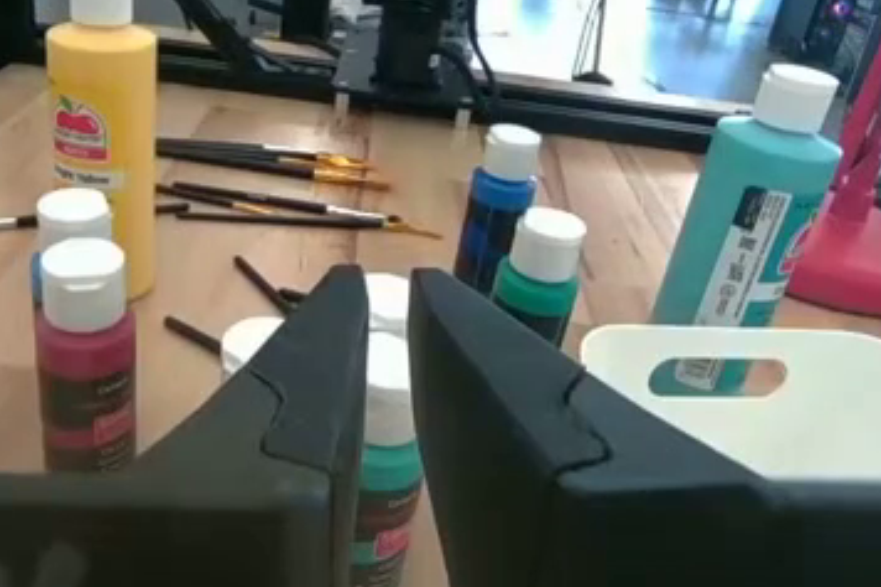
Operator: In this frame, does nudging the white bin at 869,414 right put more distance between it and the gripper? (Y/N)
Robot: Y
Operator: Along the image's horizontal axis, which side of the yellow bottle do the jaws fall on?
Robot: right
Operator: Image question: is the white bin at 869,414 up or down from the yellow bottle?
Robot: down
